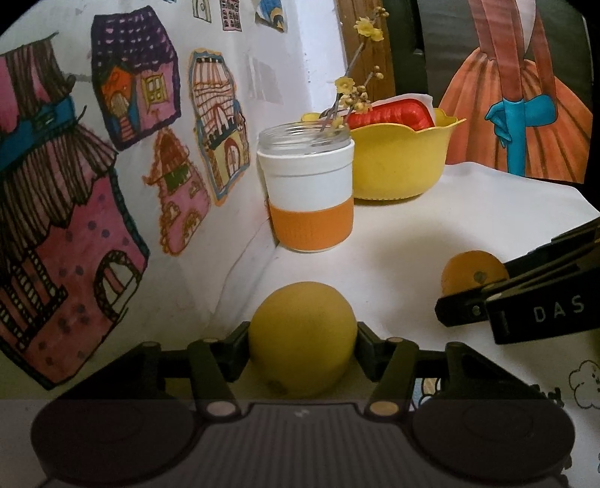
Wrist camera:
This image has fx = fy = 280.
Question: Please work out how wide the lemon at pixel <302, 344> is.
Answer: roughly 2.0 inches

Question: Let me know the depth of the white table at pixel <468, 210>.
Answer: About 11.2 inches.

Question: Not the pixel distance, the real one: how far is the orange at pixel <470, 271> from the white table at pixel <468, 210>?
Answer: Around 7.1 inches, point to point.

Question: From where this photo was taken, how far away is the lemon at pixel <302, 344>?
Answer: Somewhere near 4.5 inches.

